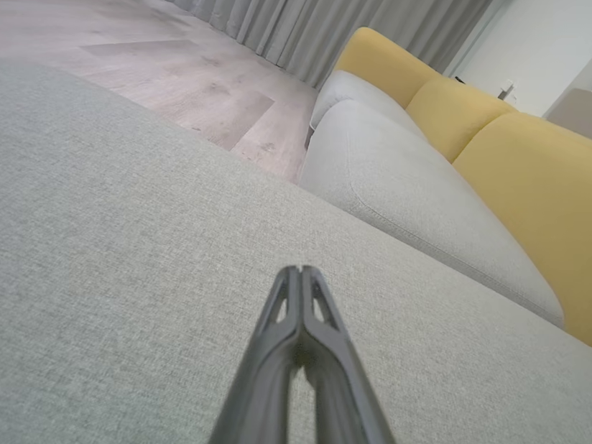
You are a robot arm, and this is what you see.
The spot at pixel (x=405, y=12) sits 317 centimeters from the camera.
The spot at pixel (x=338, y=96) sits 168 centimeters from the camera.
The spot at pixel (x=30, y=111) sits 26 centimeters from the camera.
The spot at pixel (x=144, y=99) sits 131 centimeters from the camera.
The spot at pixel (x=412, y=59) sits 259 centimeters from the camera.
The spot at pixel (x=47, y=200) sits 19 centimeters from the camera.
